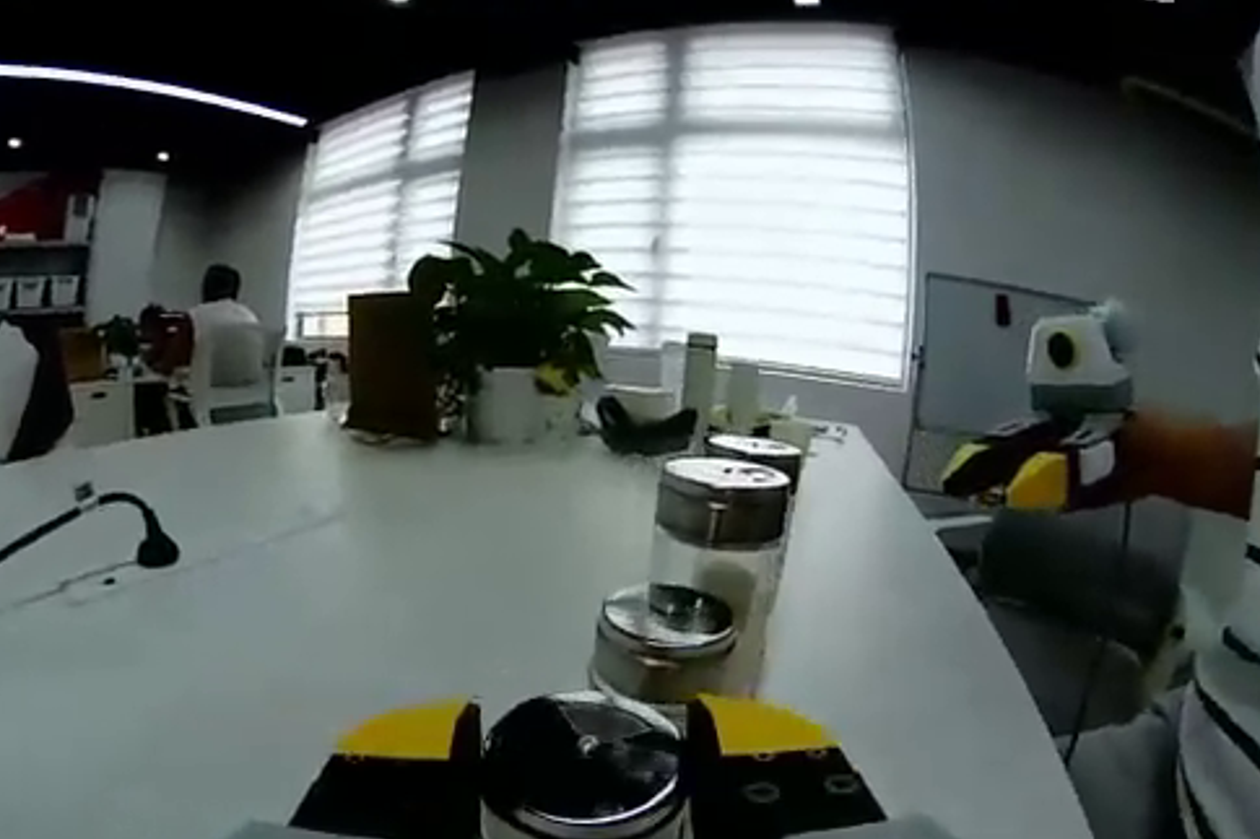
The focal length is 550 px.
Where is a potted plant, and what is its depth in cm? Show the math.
Position in the image: (515, 315)
Endpoints: (434, 358), (611, 303)
Apparent size = √((611 − 434)² + (358 − 303)²) = 185 px
Physical size ≈ 30.9 cm
Distance from the camera = focal length × physical size ÷ apparent size = 550 × 30.9 ÷ 185 = 91.9 cm
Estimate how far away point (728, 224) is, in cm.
221.6
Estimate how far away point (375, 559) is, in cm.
39.0
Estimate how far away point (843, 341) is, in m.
2.092
